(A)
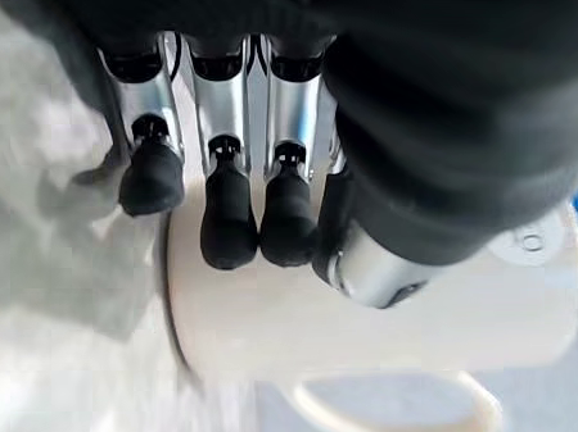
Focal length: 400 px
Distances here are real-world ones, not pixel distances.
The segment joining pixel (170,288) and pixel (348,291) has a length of 81mm.
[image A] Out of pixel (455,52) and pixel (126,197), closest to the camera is pixel (455,52).
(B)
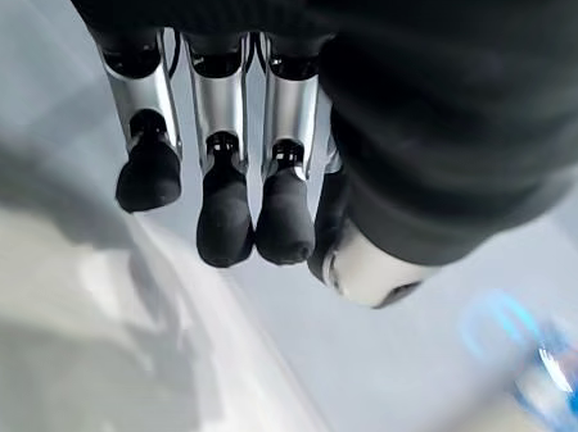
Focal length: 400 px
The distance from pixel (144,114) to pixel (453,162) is 97mm.
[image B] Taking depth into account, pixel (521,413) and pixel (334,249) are 310mm apart.
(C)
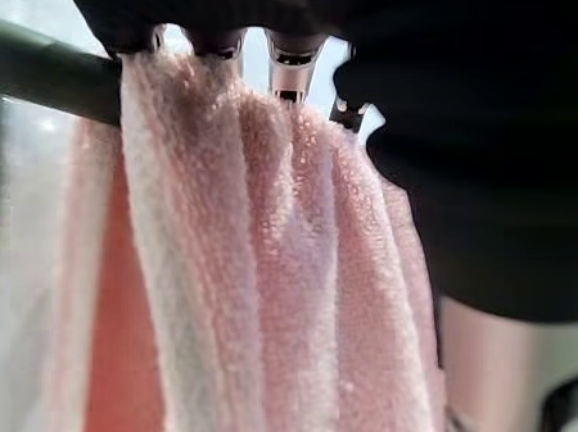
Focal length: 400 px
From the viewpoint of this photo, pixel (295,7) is 79mm away.
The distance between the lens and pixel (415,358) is 183mm.
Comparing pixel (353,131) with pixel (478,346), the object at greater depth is pixel (353,131).
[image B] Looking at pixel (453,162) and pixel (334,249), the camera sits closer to pixel (453,162).
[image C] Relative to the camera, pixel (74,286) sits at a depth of 150mm.
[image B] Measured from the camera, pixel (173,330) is 182mm away.
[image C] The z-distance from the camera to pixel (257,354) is 150mm.
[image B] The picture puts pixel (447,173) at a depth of 68mm.
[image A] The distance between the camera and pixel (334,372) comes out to 177mm.
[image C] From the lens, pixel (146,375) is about 153mm away.
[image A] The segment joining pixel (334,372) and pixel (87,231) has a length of 121mm.
